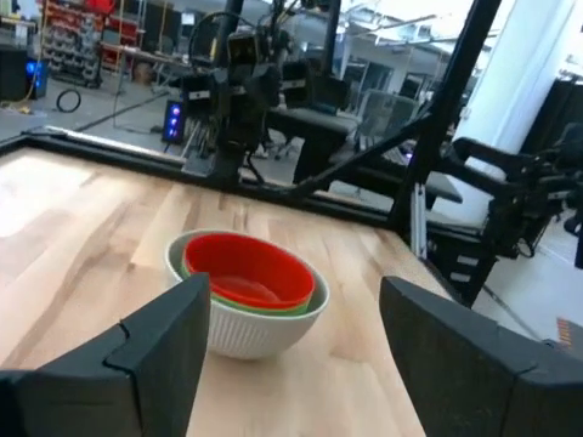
Is it the case that the off-white bowl near (247,334) is closer to the camera than the spot at (52,147)?
yep

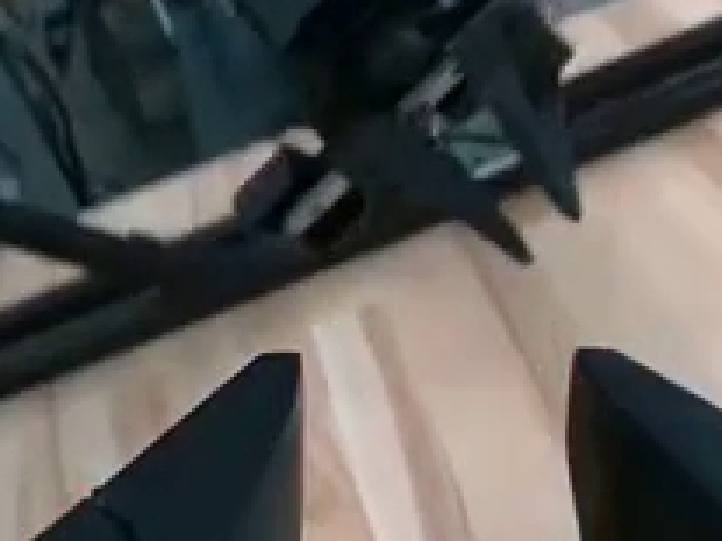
Is it the case that the spot at (667,287) is closer to the camera than the spot at (409,50)?
nope

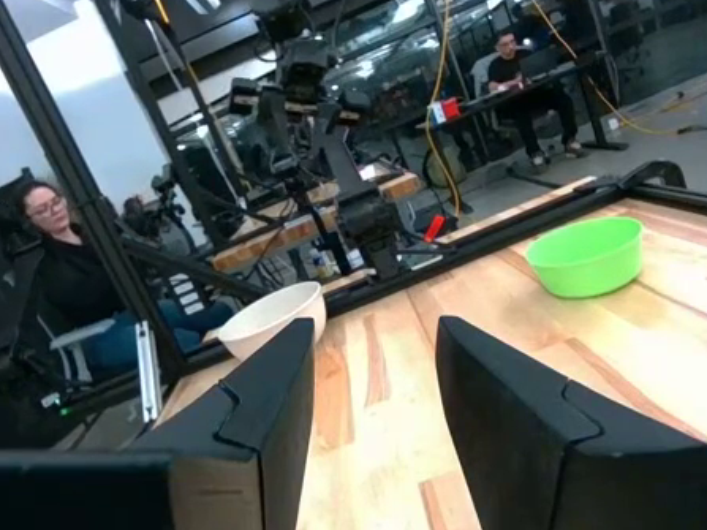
Is it the case that the spot at (79,173) is closer to the camera than the spot at (219,18)?
yep

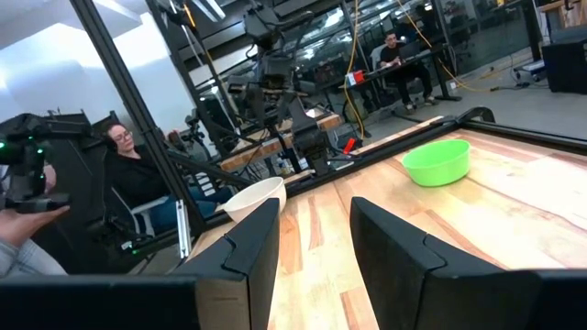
Is it the case that the spot at (476,86) is closer to the camera than the spot at (567,161)?
nope

